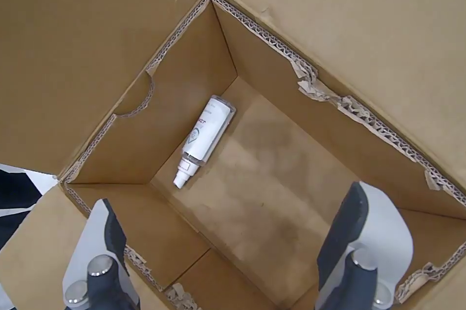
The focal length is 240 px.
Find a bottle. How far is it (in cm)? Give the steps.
Position in the image: (203, 137)
Edge pixels: (175, 186), (225, 100)
Size in pixels = √((225 - 175)² + (186 - 100)²) = 99 px
Physical size ≈ 14.0 cm
Distance = focal length × physical size / size in pixels = 240 × 14.0 / 99 = 33.9 cm
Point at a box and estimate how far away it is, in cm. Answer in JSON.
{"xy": [372, 14], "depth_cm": 16.6}
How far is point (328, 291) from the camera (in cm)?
7.6
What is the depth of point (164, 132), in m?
0.312
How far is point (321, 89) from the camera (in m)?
0.194
